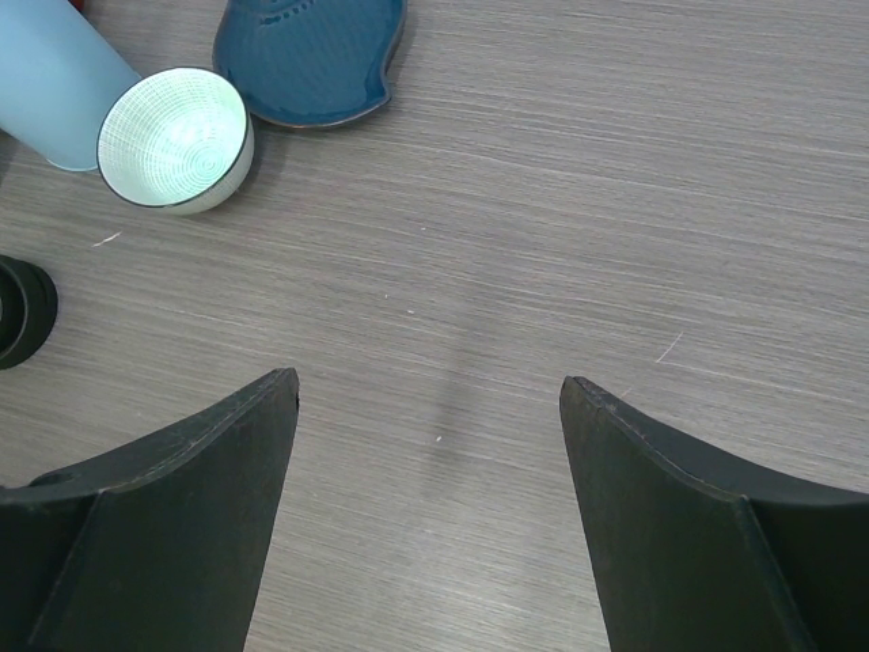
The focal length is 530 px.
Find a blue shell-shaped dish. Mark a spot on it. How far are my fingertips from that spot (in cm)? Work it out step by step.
Where the fingertips would meet: pixel (426, 389), depth ≈ 14.9 cm
Blue shell-shaped dish: pixel (306, 61), depth ≈ 42.1 cm
Forward = object depth − fingertip depth = 42.1 − 14.9 = 27.2 cm
Right of the fingertips ≈ -10.1 cm
Down from the fingertips ≈ -22.8 cm
Straight-line distance = √(forward² + right² + down²) = √(27.2² + (-10.1)² + (-22.8)²) = 36.9 cm
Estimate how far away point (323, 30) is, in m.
0.426
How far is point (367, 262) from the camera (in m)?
0.393
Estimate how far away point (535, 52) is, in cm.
42.2
